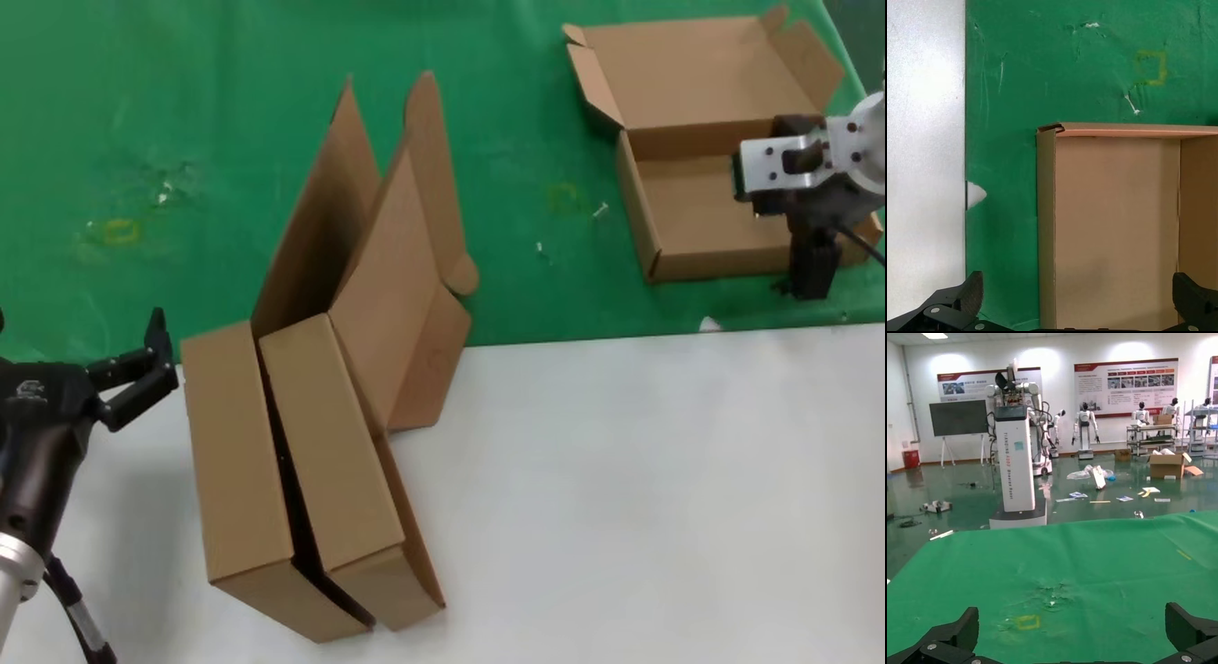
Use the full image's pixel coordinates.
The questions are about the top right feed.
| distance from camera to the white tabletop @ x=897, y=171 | 220 millimeters |
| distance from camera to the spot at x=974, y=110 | 238 millimeters |
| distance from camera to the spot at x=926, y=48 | 223 millimeters |
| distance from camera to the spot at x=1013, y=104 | 249 millimeters |
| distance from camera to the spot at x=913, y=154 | 223 millimeters |
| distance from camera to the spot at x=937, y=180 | 231 millimeters |
